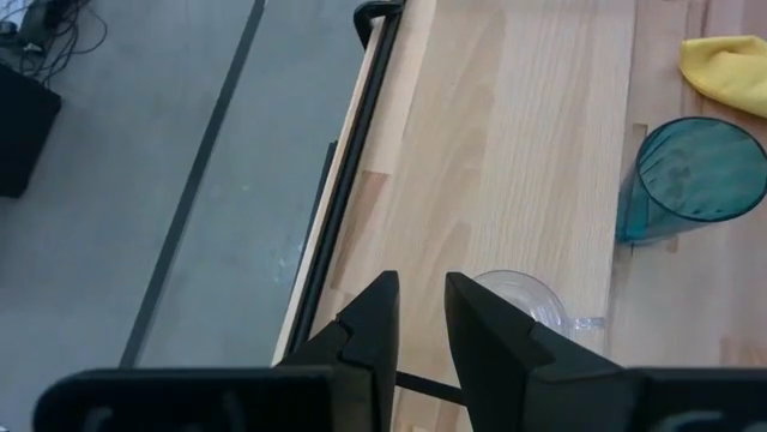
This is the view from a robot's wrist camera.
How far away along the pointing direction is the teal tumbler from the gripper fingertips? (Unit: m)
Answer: 0.290 meters
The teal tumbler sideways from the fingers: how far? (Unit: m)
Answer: 0.306 meters to the right
